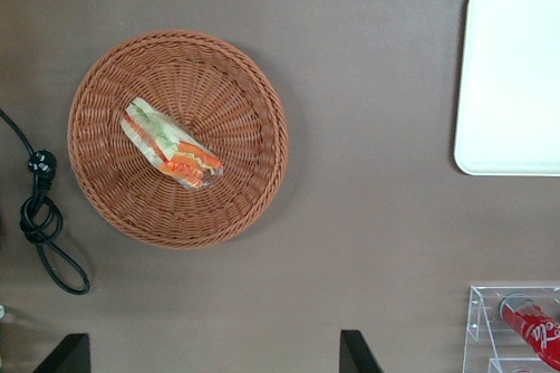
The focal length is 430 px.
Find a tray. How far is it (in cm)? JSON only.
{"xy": [548, 76], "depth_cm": 60.1}
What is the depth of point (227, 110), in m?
0.603
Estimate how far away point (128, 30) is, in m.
0.598
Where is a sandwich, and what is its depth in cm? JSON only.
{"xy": [171, 143], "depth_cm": 50.4}
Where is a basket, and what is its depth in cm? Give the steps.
Position in the image: (242, 93)
Edges: (67, 139), (288, 139)
Apparent size = 288 - 67 = 221 px
Real size ≈ 29.5 cm
Distance from the camera = focal length · real size / apparent size = 430 · 29.5 / 221 = 57.4 cm
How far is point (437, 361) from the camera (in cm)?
69.0
